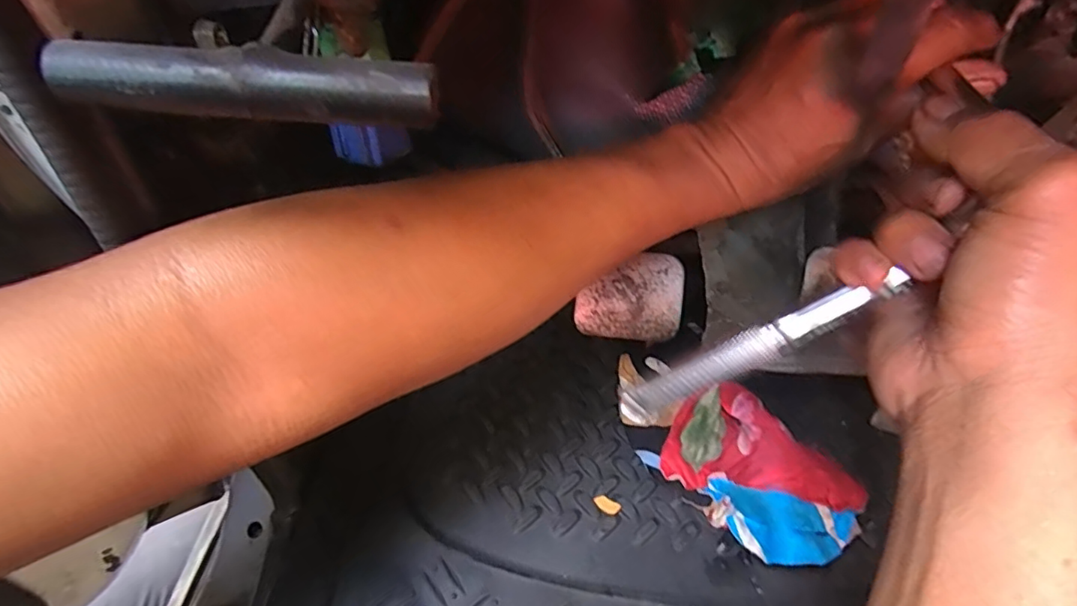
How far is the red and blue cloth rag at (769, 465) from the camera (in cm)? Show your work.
Opposite edges: (676, 414), (843, 552)
True size ≈ 13.8 cm
Size in pixels = √((843 - 676)² + (552 - 414)²) = 217 px
Focal length ≈ 550 px
Depth = focal length · true size / size in pixels = 550 · 13.8 / 217 = 35.0 cm
